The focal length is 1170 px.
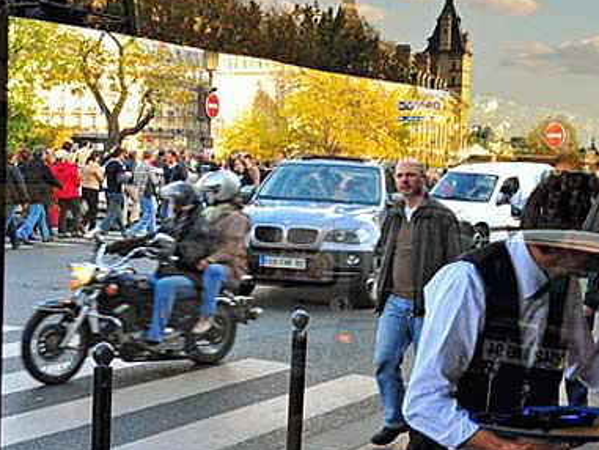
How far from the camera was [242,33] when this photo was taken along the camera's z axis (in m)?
5.06

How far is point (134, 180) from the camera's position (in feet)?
17.3

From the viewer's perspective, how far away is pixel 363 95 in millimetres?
5273

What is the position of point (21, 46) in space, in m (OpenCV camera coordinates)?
(-0.99, -0.64, 4.18)

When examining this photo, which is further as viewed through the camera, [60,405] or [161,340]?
[161,340]

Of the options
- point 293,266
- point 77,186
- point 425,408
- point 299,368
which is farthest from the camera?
point 293,266

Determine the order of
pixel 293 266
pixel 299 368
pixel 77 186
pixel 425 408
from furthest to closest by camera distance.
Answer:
pixel 293 266 → pixel 299 368 → pixel 77 186 → pixel 425 408

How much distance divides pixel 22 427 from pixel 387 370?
7.37 ft

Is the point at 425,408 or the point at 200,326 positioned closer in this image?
the point at 425,408

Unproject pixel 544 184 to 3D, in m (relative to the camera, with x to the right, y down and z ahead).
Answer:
(1.06, -0.17, 5.05)

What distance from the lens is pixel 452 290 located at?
308cm

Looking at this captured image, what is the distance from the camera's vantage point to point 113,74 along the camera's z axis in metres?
4.74

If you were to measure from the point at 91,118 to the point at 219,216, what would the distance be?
1743 mm

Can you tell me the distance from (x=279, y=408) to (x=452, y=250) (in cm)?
263

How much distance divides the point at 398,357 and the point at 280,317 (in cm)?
124

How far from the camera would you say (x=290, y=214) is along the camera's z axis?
6935mm

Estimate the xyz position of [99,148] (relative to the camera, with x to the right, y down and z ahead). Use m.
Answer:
(-0.85, -0.32, 4.95)

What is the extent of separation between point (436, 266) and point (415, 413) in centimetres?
345

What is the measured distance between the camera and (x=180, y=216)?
6444 millimetres

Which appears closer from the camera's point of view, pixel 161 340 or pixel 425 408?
pixel 425 408

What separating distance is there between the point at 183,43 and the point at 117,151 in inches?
23.1

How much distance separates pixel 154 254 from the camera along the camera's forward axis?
6968 mm

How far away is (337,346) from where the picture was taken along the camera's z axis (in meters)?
10.0
